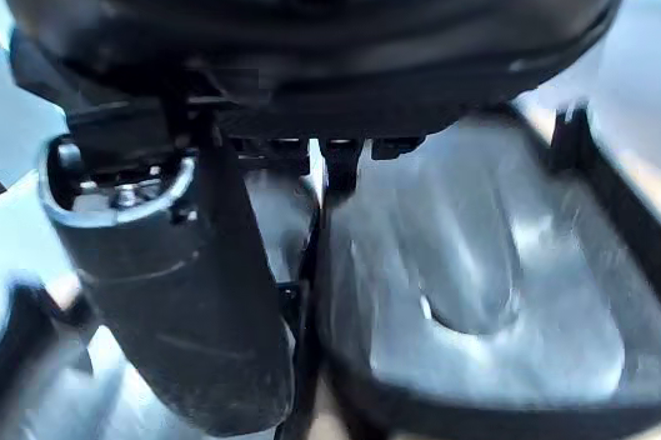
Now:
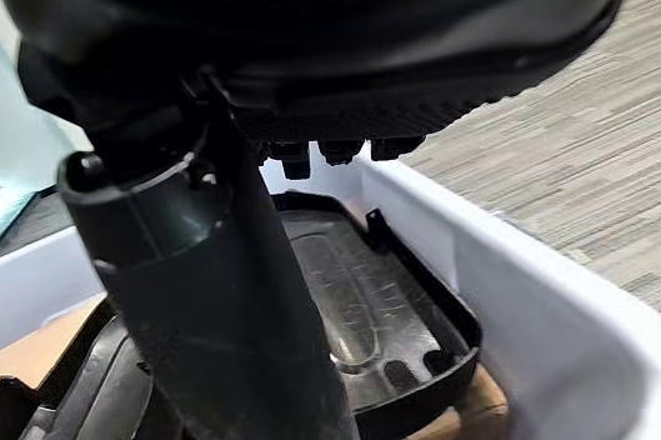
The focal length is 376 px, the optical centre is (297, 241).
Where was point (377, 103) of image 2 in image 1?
on the gripper
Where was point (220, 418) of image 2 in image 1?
on the gripper
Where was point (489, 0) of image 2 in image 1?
on the gripper
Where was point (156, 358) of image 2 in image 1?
on the gripper
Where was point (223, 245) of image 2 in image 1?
on the gripper
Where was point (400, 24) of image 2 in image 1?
on the gripper
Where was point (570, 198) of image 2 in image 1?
out of view
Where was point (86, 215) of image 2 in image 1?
on the gripper
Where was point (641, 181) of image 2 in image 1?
out of view
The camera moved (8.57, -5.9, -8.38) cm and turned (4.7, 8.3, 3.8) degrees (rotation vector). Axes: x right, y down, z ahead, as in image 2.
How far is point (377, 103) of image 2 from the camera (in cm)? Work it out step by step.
In image 1: it moves with the camera, so can't triangulate
Depth ≈ 5.6 cm
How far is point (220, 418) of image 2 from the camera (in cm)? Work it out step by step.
In image 1: it moves with the camera, so can't triangulate
Depth ≈ 6.9 cm
